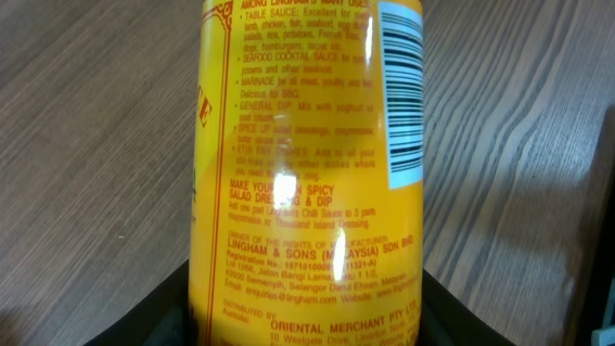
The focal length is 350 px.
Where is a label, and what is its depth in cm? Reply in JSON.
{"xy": [309, 200], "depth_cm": 5.5}
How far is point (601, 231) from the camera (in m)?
0.310
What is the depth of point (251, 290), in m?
0.057
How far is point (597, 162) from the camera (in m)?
0.333
